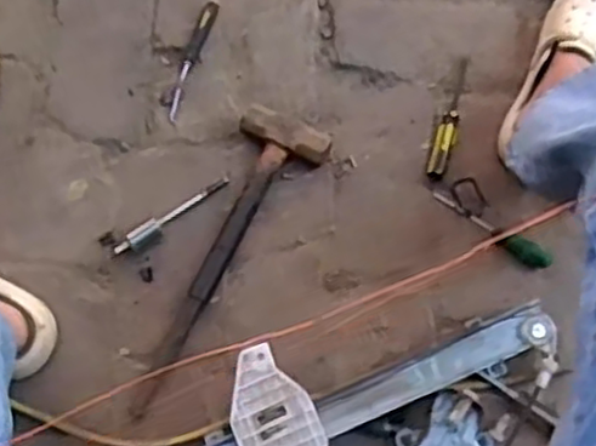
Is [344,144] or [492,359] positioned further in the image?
[344,144]

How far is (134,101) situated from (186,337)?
28.4cm

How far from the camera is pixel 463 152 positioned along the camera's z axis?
1.00m

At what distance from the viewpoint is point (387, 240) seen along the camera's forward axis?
38.04 inches

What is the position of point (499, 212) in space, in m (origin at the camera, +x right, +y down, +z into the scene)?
(0.231, -0.012, 0.973)

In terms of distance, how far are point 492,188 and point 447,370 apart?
0.23 meters

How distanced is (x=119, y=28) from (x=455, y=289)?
501 millimetres

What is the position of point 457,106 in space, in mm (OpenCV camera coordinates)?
(189, -139, 1009)

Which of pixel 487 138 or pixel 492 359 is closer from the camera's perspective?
pixel 492 359

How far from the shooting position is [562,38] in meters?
0.94

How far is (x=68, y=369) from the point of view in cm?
91.6

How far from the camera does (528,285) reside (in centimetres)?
95.6

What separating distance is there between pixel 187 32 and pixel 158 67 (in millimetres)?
57

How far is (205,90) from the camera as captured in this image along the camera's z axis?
1.01 m

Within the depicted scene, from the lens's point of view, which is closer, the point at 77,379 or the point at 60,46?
the point at 77,379

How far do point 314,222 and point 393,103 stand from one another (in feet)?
0.58

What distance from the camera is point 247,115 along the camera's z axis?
962 millimetres

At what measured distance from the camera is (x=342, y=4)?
3.416 feet

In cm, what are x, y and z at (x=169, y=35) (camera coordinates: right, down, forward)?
(-15.4, -22.4, 102.1)

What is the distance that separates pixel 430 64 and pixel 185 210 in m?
0.34

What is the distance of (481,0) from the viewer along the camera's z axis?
104.3cm
